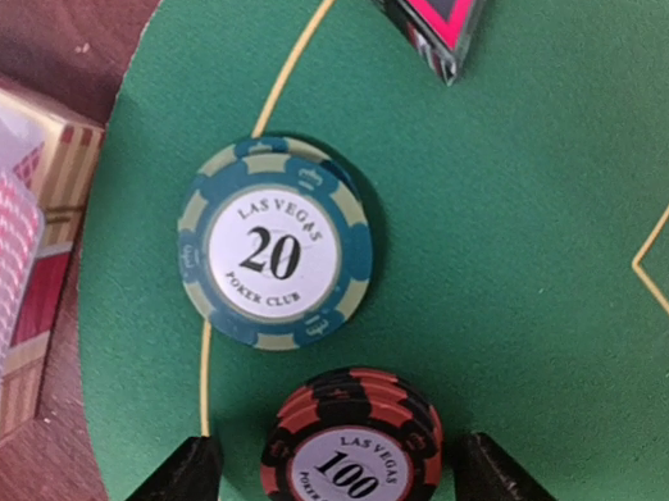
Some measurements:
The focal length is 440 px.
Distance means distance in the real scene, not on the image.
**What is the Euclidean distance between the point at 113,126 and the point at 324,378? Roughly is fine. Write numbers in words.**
eight centimetres

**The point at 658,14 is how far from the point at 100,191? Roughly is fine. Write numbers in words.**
fifteen centimetres

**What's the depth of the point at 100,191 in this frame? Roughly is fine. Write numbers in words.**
nine centimetres

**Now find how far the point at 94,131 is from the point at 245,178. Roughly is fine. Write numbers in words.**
four centimetres

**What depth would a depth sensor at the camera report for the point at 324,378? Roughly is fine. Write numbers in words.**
nine centimetres

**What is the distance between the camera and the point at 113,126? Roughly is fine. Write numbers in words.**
nine centimetres

